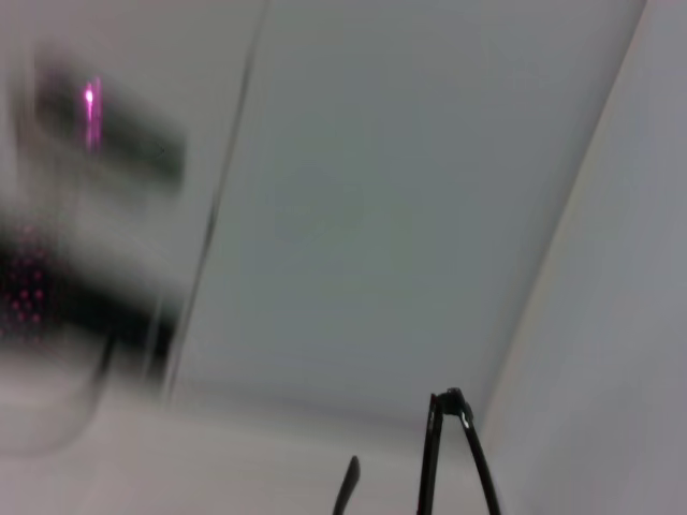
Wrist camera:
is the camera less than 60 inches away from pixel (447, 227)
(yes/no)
yes

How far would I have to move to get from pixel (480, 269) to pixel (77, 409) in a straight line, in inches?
16.6

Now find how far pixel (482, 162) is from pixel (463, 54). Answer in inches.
4.0

